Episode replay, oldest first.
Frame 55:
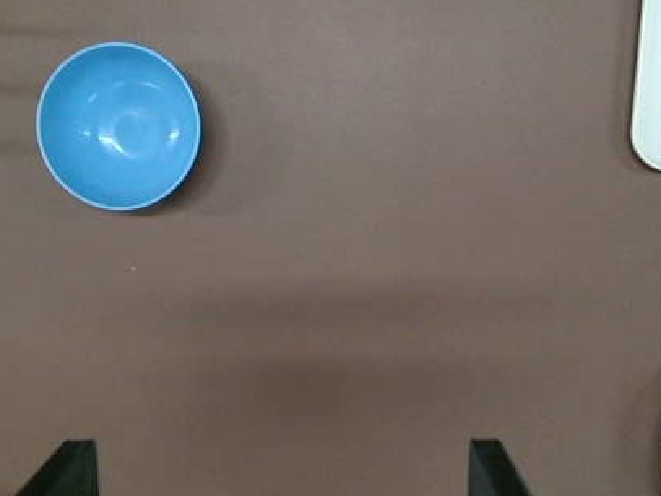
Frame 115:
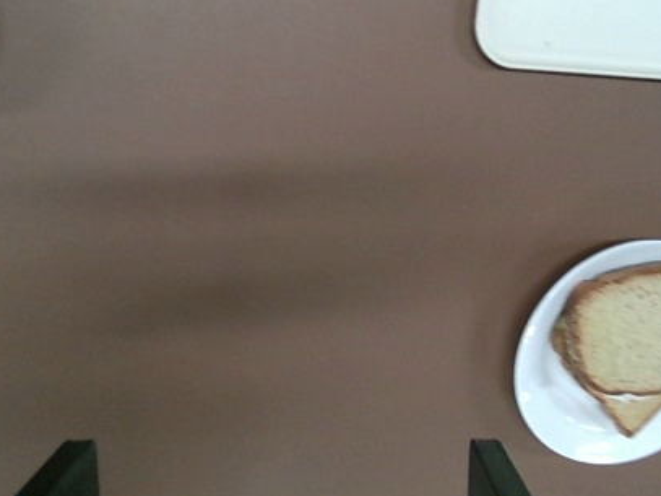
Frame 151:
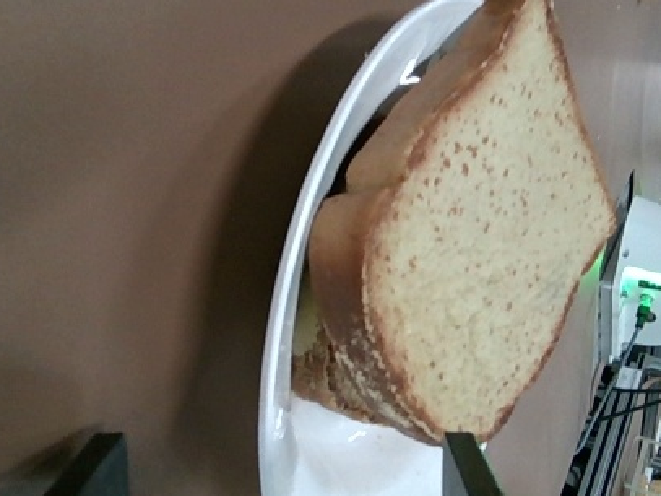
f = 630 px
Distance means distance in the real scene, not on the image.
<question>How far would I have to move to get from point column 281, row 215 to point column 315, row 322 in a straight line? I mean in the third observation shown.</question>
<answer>My estimate is 36mm.</answer>
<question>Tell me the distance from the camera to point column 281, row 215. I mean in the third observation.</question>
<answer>195mm or so.</answer>
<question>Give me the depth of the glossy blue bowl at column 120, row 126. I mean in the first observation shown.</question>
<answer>Depth: 542mm.</answer>
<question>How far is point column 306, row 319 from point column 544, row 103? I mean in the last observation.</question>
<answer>Just about 111mm.</answer>
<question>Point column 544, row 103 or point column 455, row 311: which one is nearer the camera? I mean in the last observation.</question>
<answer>It looks like point column 455, row 311 is nearer.</answer>
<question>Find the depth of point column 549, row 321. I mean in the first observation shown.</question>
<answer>The depth is 560mm.</answer>
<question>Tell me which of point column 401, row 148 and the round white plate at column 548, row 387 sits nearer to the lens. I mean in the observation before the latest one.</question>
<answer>Point column 401, row 148, it seems.</answer>
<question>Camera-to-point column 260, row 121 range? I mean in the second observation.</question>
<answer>Point column 260, row 121 sits about 478mm away.</answer>
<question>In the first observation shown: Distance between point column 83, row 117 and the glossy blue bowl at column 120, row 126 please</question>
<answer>It's about 31mm.</answer>
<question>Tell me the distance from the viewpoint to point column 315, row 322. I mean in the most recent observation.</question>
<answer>It's 182mm away.</answer>
